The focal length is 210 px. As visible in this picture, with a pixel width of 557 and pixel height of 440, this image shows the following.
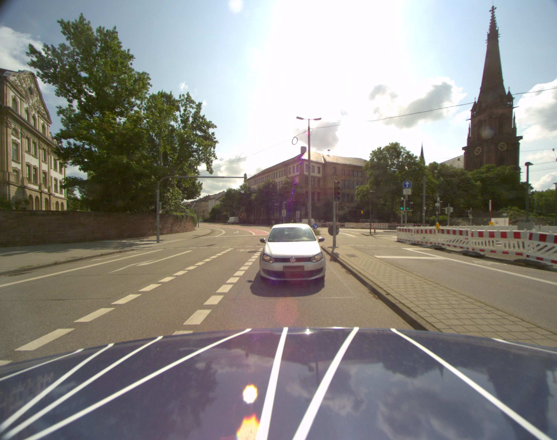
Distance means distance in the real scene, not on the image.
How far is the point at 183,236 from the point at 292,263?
20.3 metres

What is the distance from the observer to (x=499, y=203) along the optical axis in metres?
60.7

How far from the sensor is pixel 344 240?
55.7 feet

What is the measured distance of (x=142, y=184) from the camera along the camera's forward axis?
2056 centimetres

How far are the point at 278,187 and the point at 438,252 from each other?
192 ft

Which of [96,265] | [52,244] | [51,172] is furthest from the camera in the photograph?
[51,172]

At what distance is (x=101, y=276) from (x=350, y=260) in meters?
8.46

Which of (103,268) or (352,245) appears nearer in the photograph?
(103,268)

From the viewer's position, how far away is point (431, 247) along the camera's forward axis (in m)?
11.1

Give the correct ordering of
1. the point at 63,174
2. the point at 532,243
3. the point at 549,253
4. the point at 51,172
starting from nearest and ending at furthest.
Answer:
the point at 532,243
the point at 549,253
the point at 51,172
the point at 63,174

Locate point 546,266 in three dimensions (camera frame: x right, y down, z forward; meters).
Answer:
(8.41, 1.47, 6.20)

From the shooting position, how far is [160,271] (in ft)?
24.3

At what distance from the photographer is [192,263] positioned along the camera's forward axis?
8.80 meters

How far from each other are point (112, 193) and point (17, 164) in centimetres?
2507

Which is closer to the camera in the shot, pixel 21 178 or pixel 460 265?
pixel 460 265

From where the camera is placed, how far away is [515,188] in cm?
5862

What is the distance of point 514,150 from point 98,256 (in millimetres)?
122418

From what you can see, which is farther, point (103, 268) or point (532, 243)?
point (103, 268)

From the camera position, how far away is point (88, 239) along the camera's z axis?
1650 centimetres

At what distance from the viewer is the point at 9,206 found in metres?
13.7

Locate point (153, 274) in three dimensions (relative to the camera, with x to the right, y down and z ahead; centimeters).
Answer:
(-413, 180, 708)

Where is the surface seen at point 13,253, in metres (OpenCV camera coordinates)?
(-13.80, 1.75, 11.43)

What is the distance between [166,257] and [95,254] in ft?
14.3
